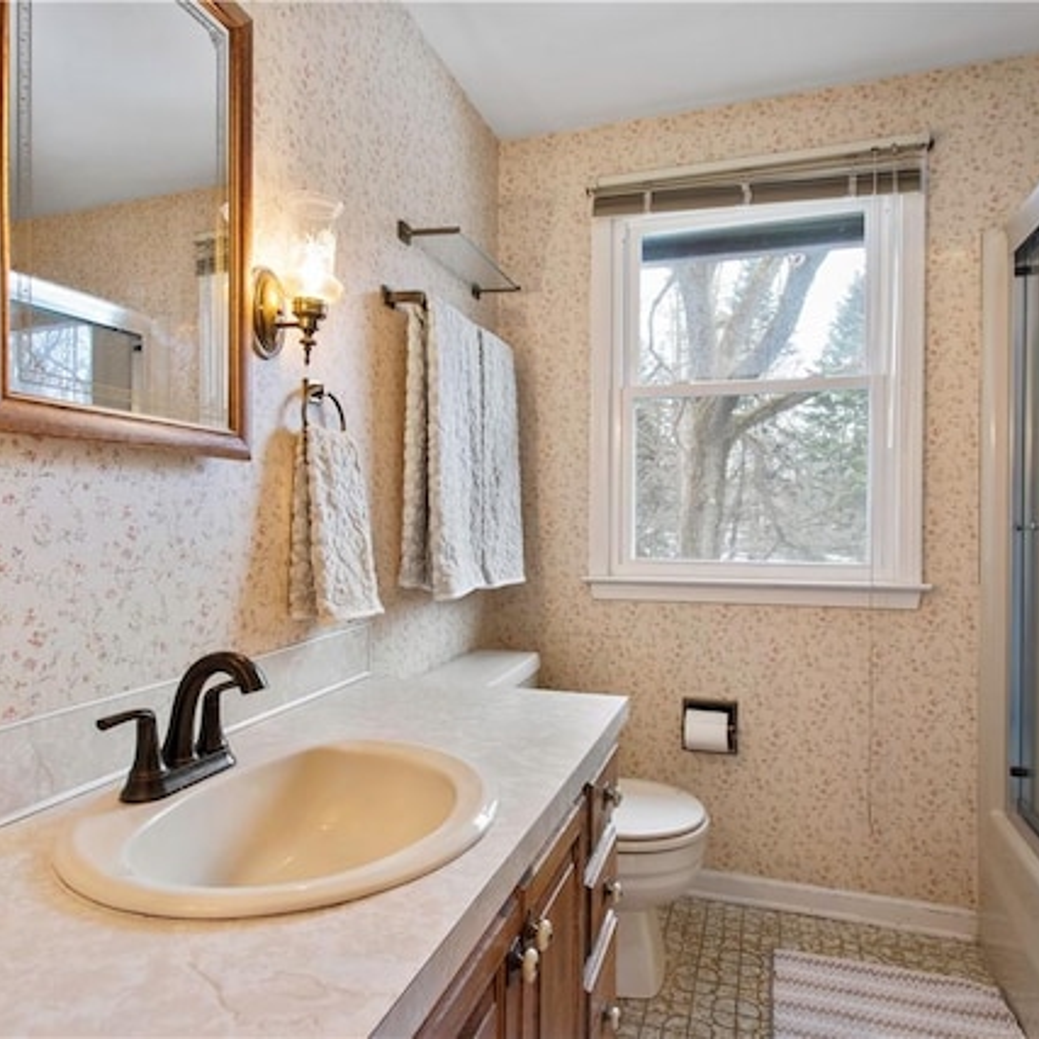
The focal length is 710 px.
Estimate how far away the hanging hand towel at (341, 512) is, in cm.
131.3
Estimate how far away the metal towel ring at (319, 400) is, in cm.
136.3
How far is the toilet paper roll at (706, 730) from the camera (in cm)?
208.4
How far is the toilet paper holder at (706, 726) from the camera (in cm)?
211.9
